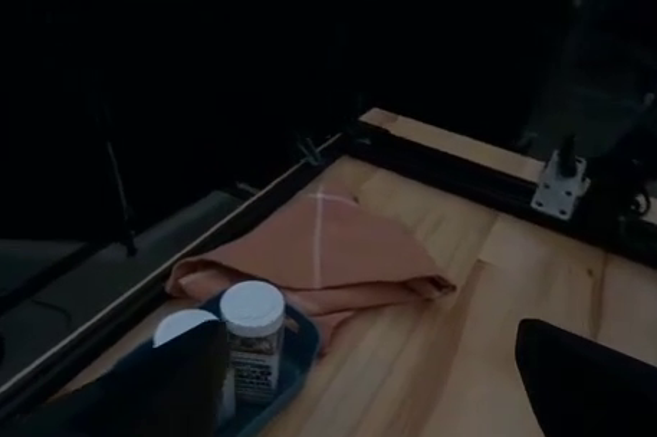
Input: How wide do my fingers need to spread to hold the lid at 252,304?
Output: Around 1.7 inches
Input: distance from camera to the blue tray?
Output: Around 16.0 inches
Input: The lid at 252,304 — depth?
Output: Around 13.1 inches
